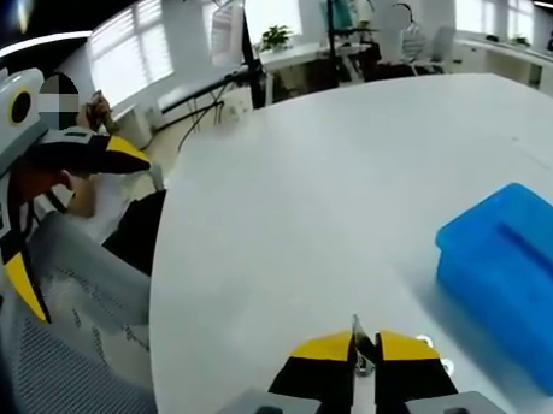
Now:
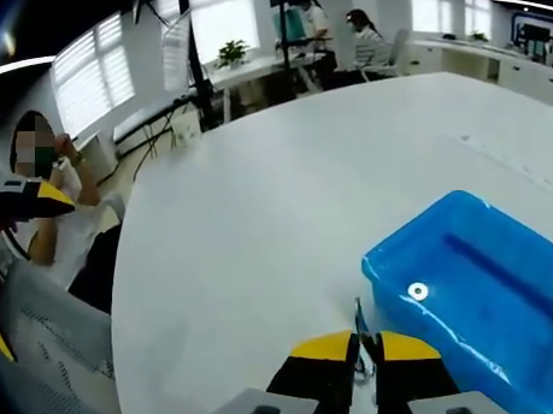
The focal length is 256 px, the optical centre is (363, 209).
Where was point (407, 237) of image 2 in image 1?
[473, 220]
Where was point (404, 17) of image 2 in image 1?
[447, 15]
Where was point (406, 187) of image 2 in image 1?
[462, 178]
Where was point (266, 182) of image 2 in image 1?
[326, 160]
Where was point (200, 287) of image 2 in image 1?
[258, 253]
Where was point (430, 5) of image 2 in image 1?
[474, 5]
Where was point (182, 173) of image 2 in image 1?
[234, 146]
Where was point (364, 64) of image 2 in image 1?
[412, 58]
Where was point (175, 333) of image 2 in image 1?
[226, 298]
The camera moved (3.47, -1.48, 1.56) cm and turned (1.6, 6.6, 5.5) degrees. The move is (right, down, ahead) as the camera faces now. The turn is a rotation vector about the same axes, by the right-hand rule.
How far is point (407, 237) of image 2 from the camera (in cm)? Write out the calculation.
Match in image 1: (473, 220)
Lens distortion: too large to triangulate
Depth ≈ 19.3 cm
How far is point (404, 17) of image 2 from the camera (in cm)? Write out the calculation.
Match in image 1: (447, 15)
Lens distortion: too large to triangulate
Depth ≈ 321.2 cm
